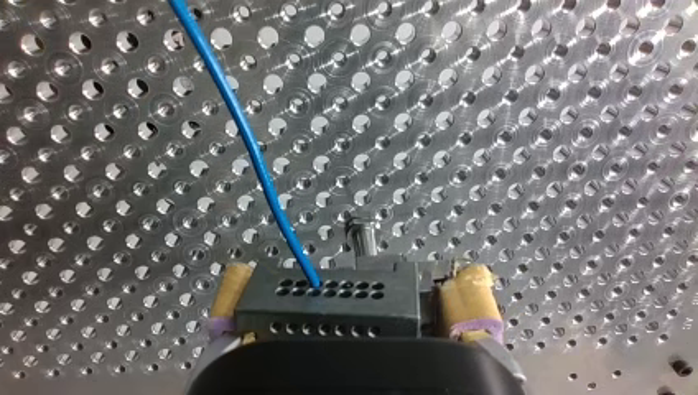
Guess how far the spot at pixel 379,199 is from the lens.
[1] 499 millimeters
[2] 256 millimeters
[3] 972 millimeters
2

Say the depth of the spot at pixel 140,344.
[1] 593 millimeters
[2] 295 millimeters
2

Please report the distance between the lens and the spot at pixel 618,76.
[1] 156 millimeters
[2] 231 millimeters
2

